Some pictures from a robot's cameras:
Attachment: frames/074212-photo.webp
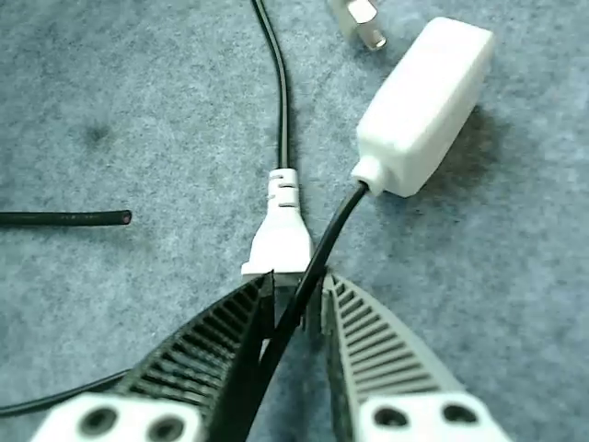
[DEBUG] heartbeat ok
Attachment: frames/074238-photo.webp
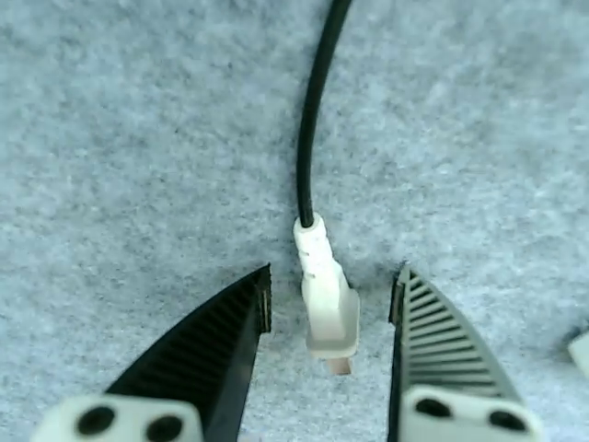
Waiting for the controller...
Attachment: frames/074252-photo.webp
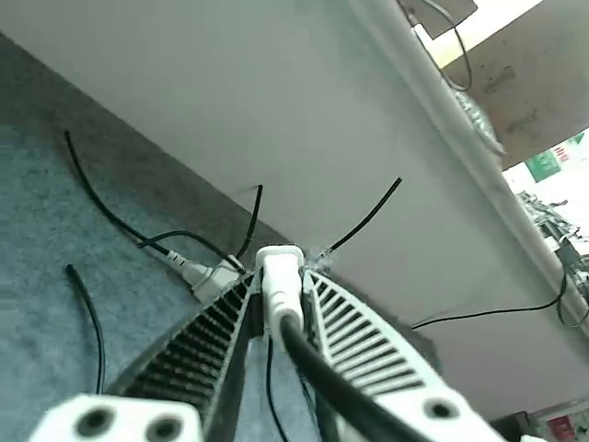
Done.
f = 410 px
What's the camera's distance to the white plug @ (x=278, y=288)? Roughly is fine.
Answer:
The camera is 5 inches from the white plug @ (x=278, y=288).
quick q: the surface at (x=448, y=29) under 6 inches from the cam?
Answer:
no
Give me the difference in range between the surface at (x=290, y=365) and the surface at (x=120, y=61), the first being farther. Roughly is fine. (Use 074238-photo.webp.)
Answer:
Around 3 inches deeper.
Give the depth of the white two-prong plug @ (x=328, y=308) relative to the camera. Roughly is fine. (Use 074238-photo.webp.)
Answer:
The depth is 5 inches.
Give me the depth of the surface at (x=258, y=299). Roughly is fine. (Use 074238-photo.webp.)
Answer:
I'd estimate 5 inches.
